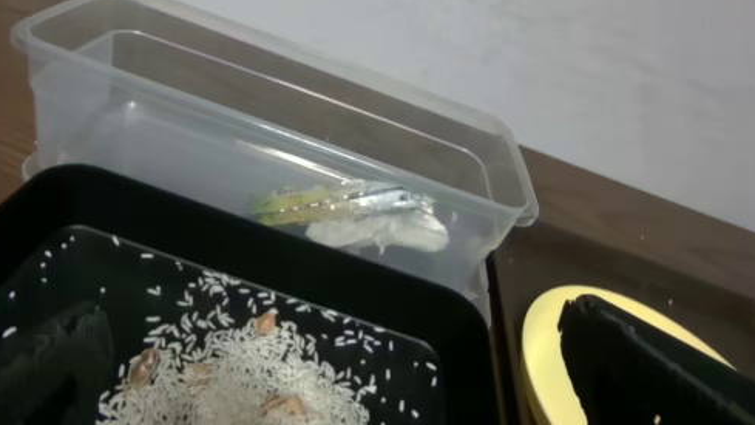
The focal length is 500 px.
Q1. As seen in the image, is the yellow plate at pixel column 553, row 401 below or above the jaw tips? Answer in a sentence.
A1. The yellow plate at pixel column 553, row 401 appears below the jaw tips in the image.

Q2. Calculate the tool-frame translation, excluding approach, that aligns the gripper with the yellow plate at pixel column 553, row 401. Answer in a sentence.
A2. It's 13.3 centimeters to the right and 19.5 centimeters down.

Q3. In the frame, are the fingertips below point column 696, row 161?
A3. Yes.

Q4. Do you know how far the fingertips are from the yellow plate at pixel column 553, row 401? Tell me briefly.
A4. Roughly 27.0 centimeters.

